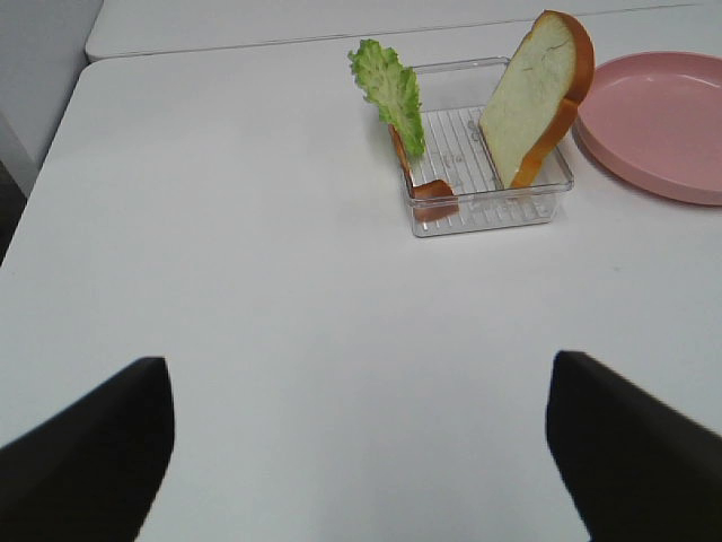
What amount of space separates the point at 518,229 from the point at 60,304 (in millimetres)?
379

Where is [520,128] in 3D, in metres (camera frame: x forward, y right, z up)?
(0.484, 0.140, 0.102)

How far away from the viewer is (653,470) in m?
0.084

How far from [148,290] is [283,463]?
7.25 inches

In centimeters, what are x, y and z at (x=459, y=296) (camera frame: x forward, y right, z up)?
(43.4, 7.9, -3.9)

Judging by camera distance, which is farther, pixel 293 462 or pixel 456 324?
pixel 456 324

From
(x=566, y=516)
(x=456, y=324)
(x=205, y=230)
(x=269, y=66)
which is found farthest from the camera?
(x=269, y=66)

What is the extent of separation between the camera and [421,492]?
34.0cm

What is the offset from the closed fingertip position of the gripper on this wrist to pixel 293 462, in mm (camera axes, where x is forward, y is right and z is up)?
(234, -41, -105)

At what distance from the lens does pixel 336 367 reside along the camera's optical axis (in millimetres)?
397

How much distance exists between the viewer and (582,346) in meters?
0.402

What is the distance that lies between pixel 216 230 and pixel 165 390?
1.265 ft

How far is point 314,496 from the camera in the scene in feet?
1.118

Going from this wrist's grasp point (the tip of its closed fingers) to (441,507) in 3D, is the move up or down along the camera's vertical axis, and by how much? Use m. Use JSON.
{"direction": "down", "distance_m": 0.124}

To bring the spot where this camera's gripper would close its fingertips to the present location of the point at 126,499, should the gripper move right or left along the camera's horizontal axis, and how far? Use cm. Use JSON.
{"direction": "left", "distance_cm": 4.1}

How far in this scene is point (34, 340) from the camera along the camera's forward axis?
422mm

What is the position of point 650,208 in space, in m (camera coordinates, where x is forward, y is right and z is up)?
(0.488, 0.253, 0.033)

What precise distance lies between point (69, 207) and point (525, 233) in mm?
410

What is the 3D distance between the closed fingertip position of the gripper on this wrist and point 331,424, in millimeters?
264

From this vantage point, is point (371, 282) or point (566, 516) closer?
point (566, 516)

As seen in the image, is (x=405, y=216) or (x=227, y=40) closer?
(x=405, y=216)

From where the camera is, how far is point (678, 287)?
433mm

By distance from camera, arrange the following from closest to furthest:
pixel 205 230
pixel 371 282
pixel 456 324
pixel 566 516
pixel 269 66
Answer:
pixel 566 516 < pixel 456 324 < pixel 371 282 < pixel 205 230 < pixel 269 66

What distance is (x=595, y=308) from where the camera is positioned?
42.3cm

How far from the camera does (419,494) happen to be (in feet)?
1.114

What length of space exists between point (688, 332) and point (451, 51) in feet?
1.354

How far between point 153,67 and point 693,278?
0.601 m
